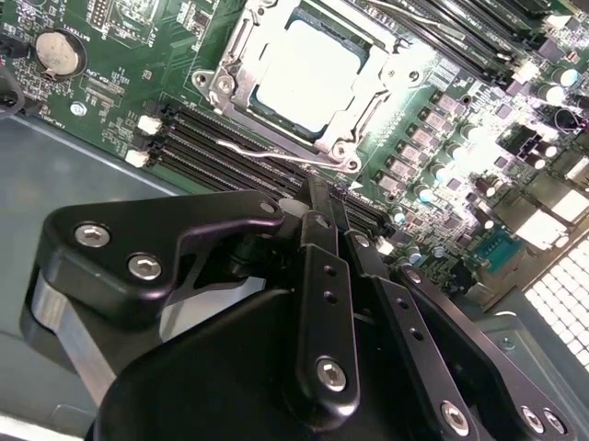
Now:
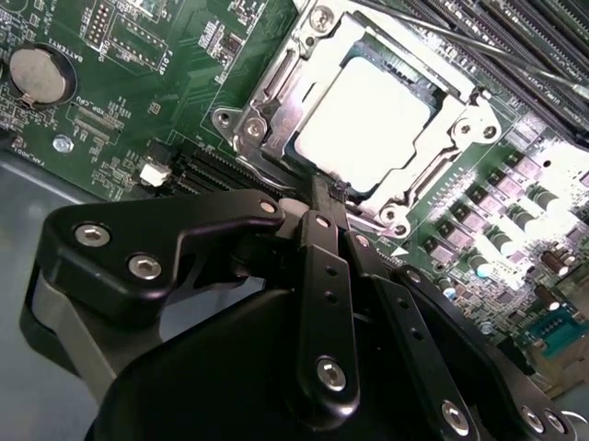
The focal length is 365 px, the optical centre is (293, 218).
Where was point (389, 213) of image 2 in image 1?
[340, 149]
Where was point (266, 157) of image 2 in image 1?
[235, 108]
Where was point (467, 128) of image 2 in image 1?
[393, 72]
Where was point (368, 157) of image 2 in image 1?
[316, 102]
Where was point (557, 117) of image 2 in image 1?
[467, 60]
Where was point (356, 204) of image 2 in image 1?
[312, 143]
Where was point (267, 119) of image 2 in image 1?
[233, 76]
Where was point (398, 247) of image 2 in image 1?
[354, 181]
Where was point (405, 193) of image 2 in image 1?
[351, 132]
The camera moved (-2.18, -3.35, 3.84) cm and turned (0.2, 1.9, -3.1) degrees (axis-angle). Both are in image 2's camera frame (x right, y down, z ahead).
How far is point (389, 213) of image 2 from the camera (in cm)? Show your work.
Same point in image 1: (340, 149)
Lens distortion: small
Corrected for the turn = (340, 149) rotated by (-0.2, -1.9, 3.1) degrees = (331, 153)
Disparity in y = 153 - 213 = -60 px
Pixels from centre = 153 - 218 = -65 px
Depth = (focal length * move down - pixels from centre * move ahead) / disparity = (365 * (-3.35) - (-65) * 3.84) / (-60) = (-1222.75 - (-249.6)) / (-60) = -973.15 / (-60) = 16.2 cm
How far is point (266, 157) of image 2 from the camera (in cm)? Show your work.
Same point in image 1: (235, 108)
Lens distortion: small
Corrected for the turn = (235, 108) rotated by (-0.2, -1.9, 3.1) degrees = (229, 105)
Disparity in y = 105 - 157 = -52 px
Pixels from centre = 105 - 218 = -113 px
Depth = (focal length * move down - pixels from centre * move ahead) / disparity = (365 * (-3.35) - (-113) * 3.84) / (-52) = (-1222.75 - (-433.92)) / (-52) = -788.83 / (-52) = 15.2 cm
